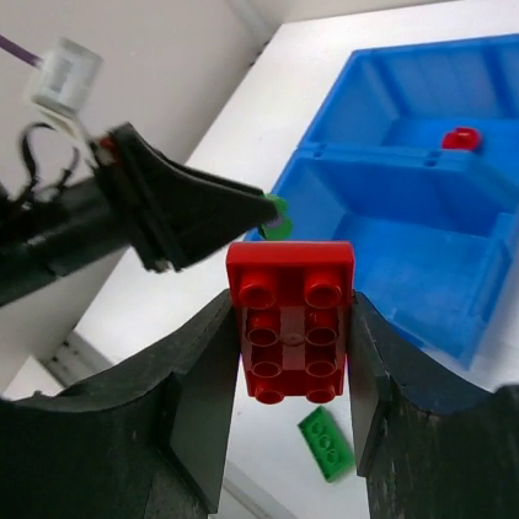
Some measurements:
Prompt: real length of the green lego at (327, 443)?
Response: 2.5 inches

